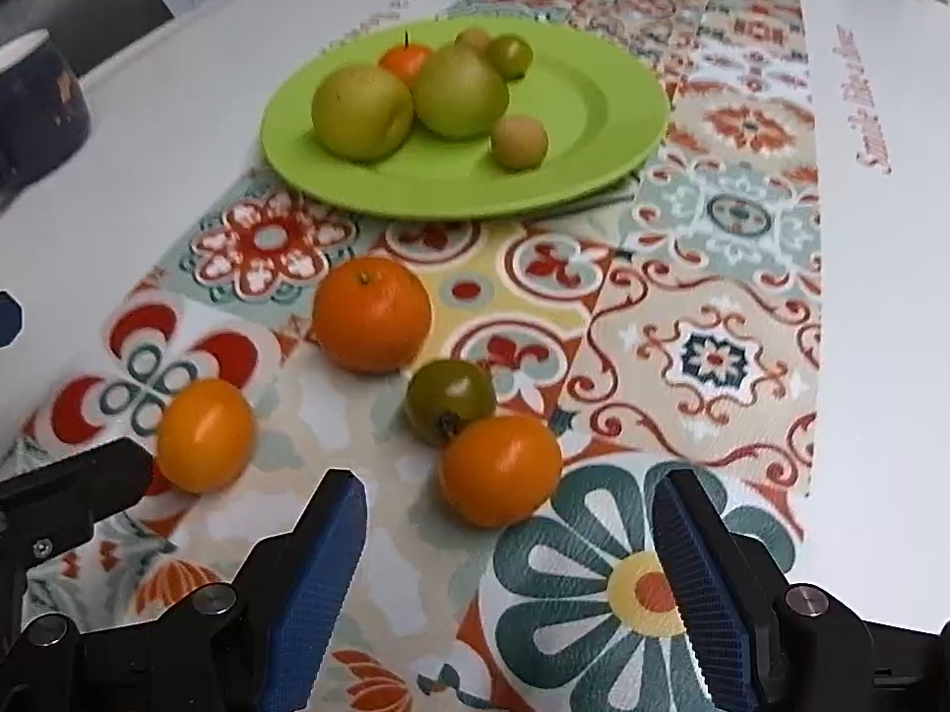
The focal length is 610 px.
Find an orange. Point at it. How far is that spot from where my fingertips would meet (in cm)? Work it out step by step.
Where the fingertips would meet: at (514, 485), depth ≈ 12.9 cm
Orange: at (371, 303), depth ≈ 19.6 cm
Ahead = object depth - fingertip depth = 19.6 - 12.9 = 6.7 cm
Right of the fingertips ≈ -4.6 cm
Down from the fingertips ≈ -4.1 cm
Total distance = sqrt(ahead^2 + right^2 + down^2) = sqrt(6.7^2 + (-4.6)^2 + (-4.1)^2) = 9.1 cm
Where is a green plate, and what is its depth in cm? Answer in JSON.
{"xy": [601, 103], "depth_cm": 32.2}
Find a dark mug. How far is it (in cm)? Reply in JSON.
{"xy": [27, 117], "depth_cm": 28.8}
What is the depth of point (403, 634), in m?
0.155
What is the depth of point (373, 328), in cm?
19.5
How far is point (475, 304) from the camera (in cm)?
23.8
